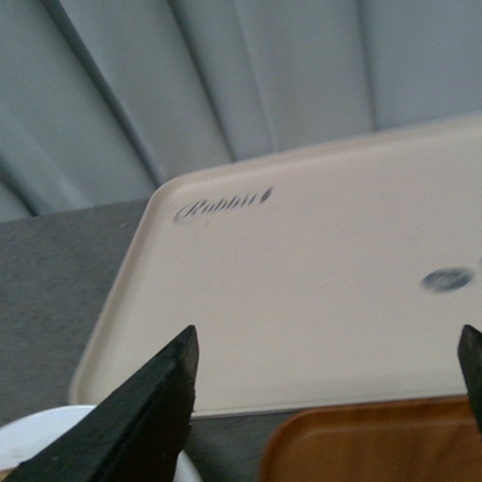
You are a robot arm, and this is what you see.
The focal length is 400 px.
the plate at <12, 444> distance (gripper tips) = 25.2 centimeters
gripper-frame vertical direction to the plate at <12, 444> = down
